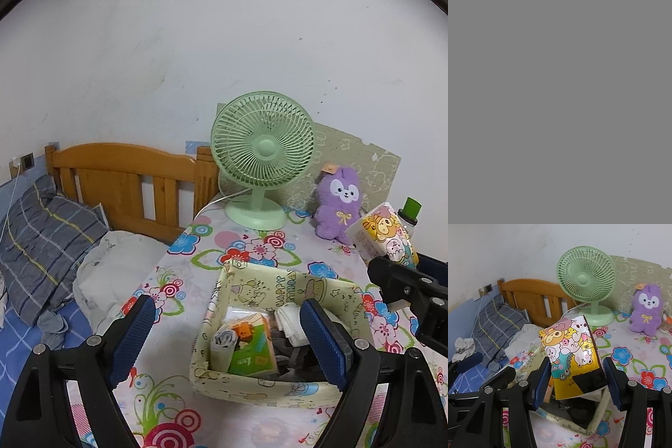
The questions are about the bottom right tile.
Comparing the purple plush toy located at (646, 310) with the flowered tablecloth located at (647, 362), the nearer to the camera is the flowered tablecloth.
The scene depth at the green desk fan located at (586, 282) is 14.9 inches.
The distance from the camera to the cartoon-print tissue pack located at (570, 351) comes out to 4.1 inches.
The real-world width of the cartoon-print tissue pack located at (570, 351) is close to 1.7 inches.
